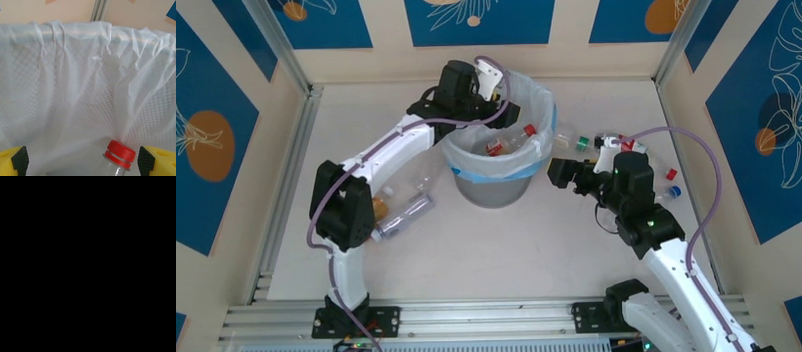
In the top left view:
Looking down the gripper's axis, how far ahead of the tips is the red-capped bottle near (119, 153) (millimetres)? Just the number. 52
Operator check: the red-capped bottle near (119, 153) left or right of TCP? right
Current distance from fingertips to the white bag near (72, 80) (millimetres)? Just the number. 46
